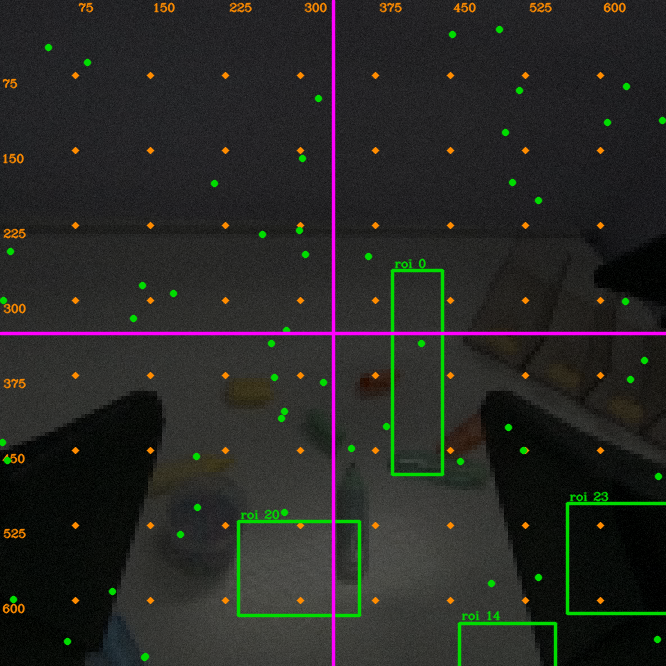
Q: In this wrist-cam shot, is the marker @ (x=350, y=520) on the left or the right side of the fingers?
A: right
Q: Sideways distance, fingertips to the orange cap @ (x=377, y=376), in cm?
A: 4.6 to the right
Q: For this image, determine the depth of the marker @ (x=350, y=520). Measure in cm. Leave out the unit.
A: 46.3
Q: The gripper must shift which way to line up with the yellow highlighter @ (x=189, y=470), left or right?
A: left
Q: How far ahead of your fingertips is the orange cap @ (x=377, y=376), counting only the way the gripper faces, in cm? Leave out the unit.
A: 24.9
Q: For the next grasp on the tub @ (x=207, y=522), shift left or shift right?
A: left
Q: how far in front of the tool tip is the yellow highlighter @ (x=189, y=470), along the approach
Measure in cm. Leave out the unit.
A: 11.9
